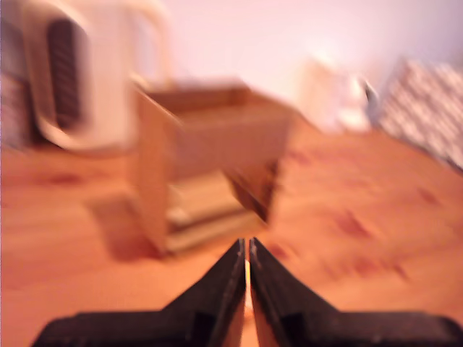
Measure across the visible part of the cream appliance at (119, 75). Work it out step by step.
Actual span ≈ 21.0 cm
Edges: (30, 75), (169, 75)
Apparent span = 169 − 30 = 139 px
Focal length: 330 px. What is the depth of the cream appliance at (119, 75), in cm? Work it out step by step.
Depth = focal length × actual span / apparent span = 330 × 21.0 / 139 = 49.9 cm
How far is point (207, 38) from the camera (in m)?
0.681
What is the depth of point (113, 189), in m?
0.481
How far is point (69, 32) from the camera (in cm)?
46.5
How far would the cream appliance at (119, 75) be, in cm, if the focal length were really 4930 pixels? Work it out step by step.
Depth = focal length × actual span / apparent span = 4930 × 21.0 / 139 = 744.8 cm
